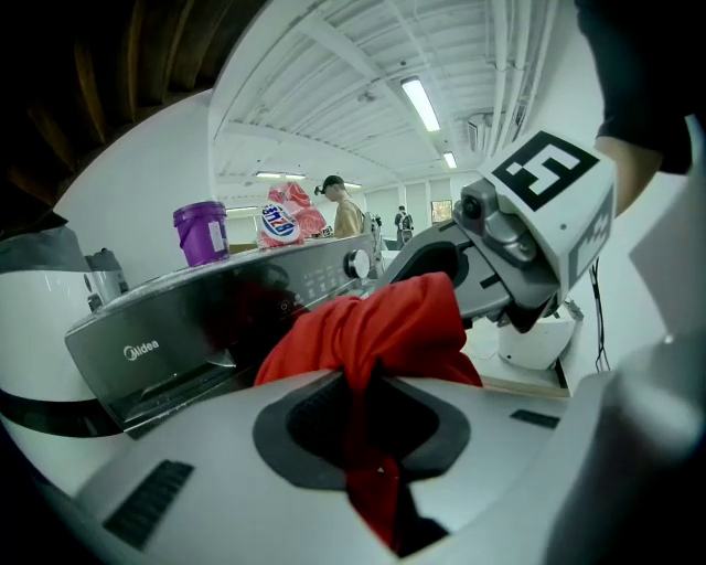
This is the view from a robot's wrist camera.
What's the distance to the purple tub at (201,231) from the camera position? Roughly is fine. 0.35 metres.
What depth would a depth sensor at the camera report for pixel (301,298)? Roughly is fine. 0.26 metres.
For this image, determine the depth of pixel (437,150). Roughly is fine. 2.79 metres.
Can you tell how far pixel (266,174) is from the camera? Roughly is fine. 2.81 metres.
